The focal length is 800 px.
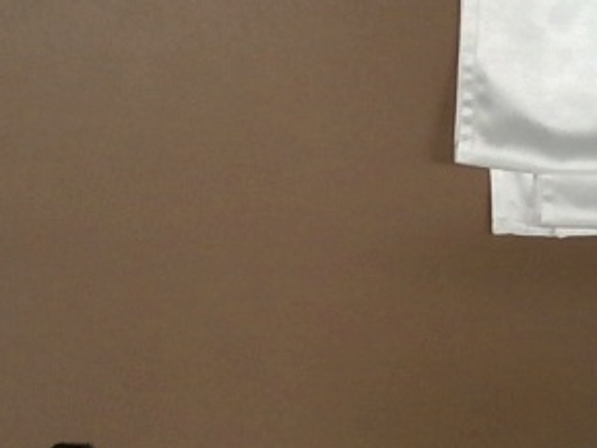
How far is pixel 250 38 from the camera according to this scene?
1.854ft

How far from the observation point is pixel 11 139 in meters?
0.600

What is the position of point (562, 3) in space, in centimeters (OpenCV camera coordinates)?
(18.2, -15.3, 53.1)

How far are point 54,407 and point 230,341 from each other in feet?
0.483

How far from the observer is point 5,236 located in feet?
2.022

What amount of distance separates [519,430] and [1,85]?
46.0cm

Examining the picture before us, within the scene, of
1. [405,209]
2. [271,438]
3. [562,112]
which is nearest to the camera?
[562,112]

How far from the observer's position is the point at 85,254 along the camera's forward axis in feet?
2.010

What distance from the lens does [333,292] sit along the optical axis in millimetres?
597

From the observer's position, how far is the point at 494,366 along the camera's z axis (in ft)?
1.952

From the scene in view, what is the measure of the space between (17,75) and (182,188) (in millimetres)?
142

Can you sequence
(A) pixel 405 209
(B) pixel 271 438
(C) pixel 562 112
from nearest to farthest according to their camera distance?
(C) pixel 562 112 → (A) pixel 405 209 → (B) pixel 271 438

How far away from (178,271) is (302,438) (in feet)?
0.524

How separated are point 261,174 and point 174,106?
0.257 feet

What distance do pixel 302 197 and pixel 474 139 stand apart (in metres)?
0.130

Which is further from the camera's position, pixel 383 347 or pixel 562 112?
pixel 383 347

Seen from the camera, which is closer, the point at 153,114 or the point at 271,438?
the point at 153,114

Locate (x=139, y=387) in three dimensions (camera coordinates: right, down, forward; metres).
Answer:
(-0.119, 0.123, 0.630)

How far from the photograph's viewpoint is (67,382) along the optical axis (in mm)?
636

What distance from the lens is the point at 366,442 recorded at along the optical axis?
0.619 m

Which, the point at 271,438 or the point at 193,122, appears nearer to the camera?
the point at 193,122

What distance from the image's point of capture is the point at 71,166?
1.967 ft

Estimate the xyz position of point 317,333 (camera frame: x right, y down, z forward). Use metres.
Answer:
(0.015, 0.081, 0.605)
